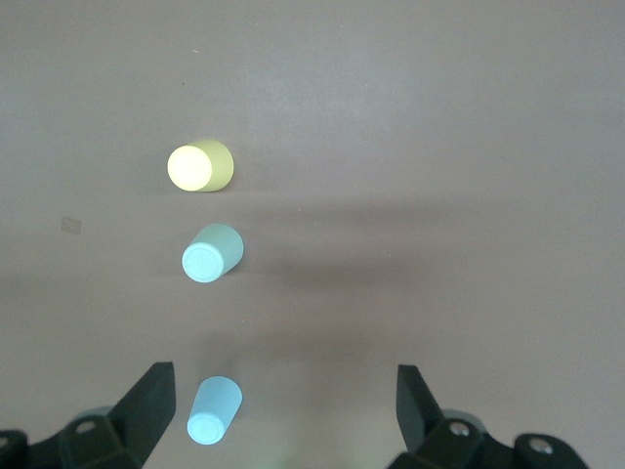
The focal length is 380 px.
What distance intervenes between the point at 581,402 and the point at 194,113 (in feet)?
2.529

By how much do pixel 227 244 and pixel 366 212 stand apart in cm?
20.9

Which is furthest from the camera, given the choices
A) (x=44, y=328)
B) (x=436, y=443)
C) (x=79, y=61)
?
(x=44, y=328)

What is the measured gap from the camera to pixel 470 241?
0.571m

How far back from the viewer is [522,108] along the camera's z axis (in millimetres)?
526

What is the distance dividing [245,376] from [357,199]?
34.9cm

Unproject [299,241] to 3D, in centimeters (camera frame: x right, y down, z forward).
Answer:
(-2.4, 0.9, 57.9)

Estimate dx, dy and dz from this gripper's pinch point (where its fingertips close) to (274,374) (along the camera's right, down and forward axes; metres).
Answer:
(-0.056, 0.172, 0.467)

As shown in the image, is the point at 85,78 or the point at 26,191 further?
the point at 26,191

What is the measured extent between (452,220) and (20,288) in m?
0.694

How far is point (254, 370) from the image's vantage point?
2.069 feet

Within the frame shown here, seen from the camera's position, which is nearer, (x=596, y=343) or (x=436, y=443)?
(x=436, y=443)

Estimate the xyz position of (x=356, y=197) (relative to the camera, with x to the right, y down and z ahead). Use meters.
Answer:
(0.062, -0.056, 0.561)

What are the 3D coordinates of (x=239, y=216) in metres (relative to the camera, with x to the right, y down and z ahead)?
(-0.114, -0.030, 0.572)

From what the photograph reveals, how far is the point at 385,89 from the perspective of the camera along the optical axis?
20.67 inches

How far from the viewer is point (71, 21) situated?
51.5cm

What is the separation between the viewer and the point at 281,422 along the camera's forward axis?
0.652 m

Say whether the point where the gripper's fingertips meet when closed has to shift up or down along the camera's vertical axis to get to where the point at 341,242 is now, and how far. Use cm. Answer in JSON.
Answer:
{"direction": "up", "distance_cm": 4.9}

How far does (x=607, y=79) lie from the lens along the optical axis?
0.514m

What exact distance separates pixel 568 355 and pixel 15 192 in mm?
909

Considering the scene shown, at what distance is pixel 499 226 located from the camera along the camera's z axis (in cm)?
56.4

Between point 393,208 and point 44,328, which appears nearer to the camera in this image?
point 393,208

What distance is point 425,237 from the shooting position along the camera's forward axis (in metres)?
0.571

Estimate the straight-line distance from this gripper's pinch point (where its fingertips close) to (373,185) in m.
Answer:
0.426

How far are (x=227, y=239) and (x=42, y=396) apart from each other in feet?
1.503

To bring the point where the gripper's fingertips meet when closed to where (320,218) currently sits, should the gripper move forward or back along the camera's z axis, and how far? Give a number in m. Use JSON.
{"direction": "forward", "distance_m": 0.405}

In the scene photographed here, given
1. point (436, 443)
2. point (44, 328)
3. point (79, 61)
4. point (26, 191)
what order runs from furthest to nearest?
point (44, 328), point (26, 191), point (79, 61), point (436, 443)
